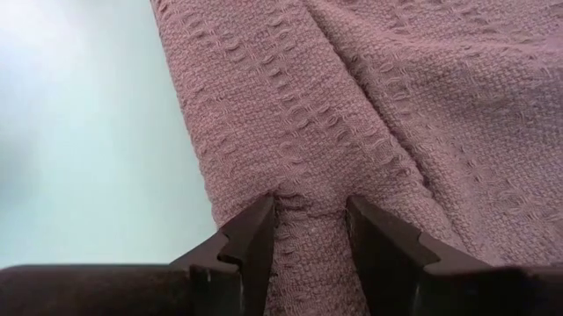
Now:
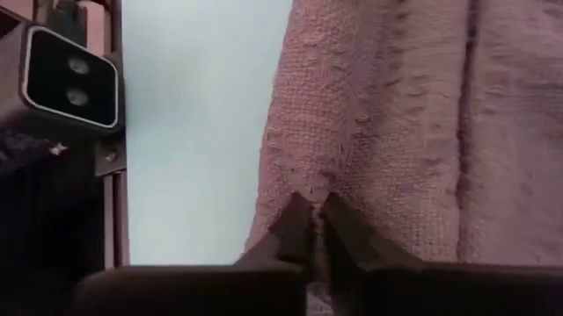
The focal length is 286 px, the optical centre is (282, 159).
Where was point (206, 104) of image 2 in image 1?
[14, 233]
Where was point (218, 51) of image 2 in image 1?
[25, 180]
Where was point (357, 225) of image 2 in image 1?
on the gripper
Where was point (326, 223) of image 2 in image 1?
on the gripper
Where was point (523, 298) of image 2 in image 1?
on the gripper
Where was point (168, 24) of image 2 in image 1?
out of view
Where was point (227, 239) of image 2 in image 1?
out of view
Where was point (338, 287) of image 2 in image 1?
on the gripper
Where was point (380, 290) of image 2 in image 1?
on the gripper
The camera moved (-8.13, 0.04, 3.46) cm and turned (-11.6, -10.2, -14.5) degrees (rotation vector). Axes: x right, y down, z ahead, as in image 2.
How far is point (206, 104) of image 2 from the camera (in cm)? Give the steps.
Match in image 1: (14, 233)
Lens distortion: small
Corrected for the turn = (14, 233) rotated by (11.6, 10.2, 14.5) degrees = (96, 115)
Shift in x = 96 − 206 = -110 px
Pixels from centre = 96 − 282 = -186 px
Depth = (focal length × move right − pixels from centre × move ahead) / shift = (286 × (-8.13) − (-186) × 3.46) / (-110) = (-2325.18 − (-643.56)) / (-110) = -1681.62 / (-110) = 15.3 cm
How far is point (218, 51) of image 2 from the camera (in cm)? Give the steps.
Match in image 1: (25, 180)
Lens distortion: small
Corrected for the turn = (25, 180) rotated by (11.6, 10.2, 14.5) degrees = (109, 71)
Shift in x = 109 − 218 = -109 px
Pixels from centre = 109 − 282 = -173 px
Depth = (focal length × move right − pixels from centre × move ahead) / shift = (286 × (-8.13) − (-173) × 3.46) / (-109) = (-2325.18 − (-598.58)) / (-109) = -1726.6 / (-109) = 15.8 cm
